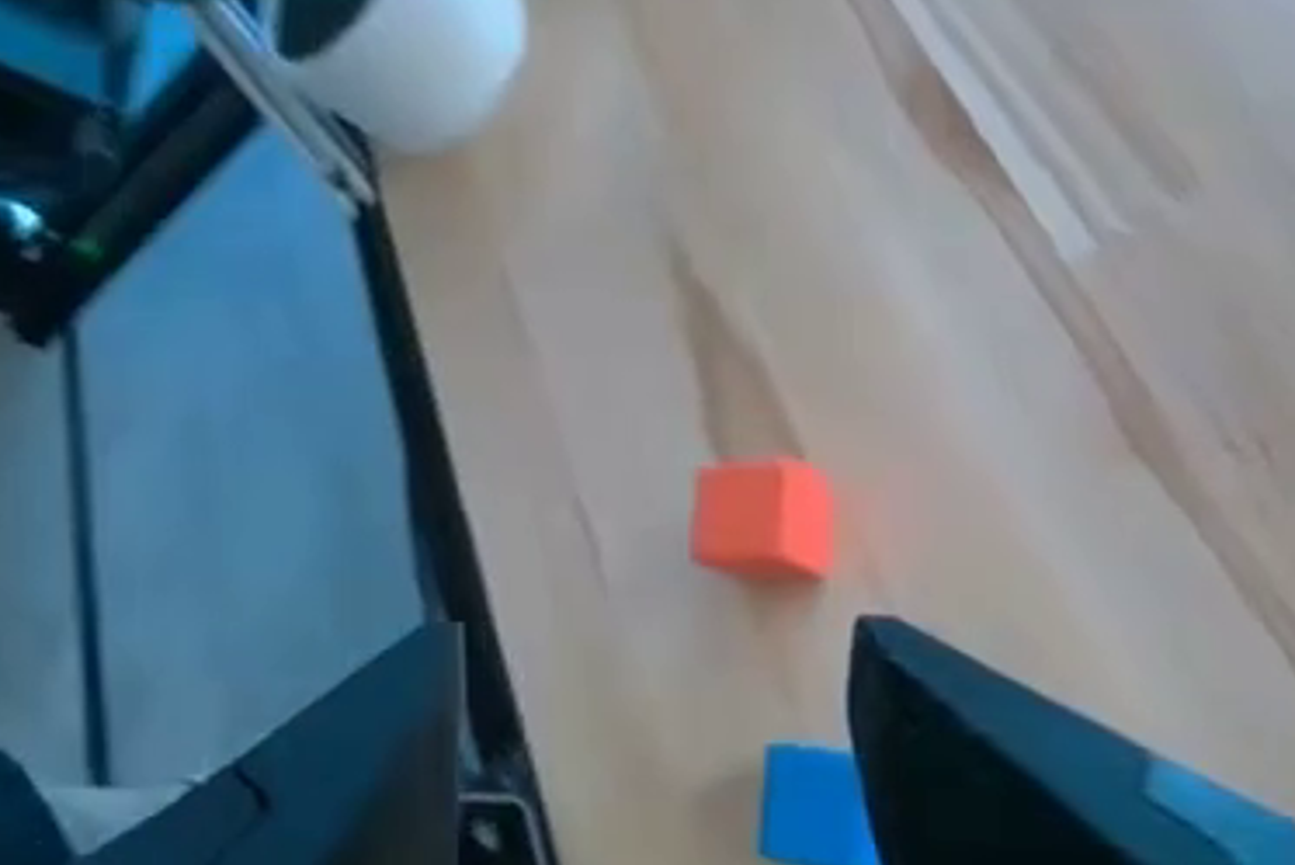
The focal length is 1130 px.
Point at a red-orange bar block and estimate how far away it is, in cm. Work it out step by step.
Position in the image: (762, 536)
Endpoints: (696, 519), (831, 519)
Size in pixels = 831 - 696 = 135 px
Actual size ≈ 4.1 cm
Distance = focal length · actual size / size in pixels = 1130 · 4.1 / 135 = 34.3 cm
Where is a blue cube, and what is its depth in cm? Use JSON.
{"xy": [814, 835], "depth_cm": 29.2}
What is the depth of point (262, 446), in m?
2.034
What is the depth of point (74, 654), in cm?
224.4
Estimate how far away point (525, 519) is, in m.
0.423
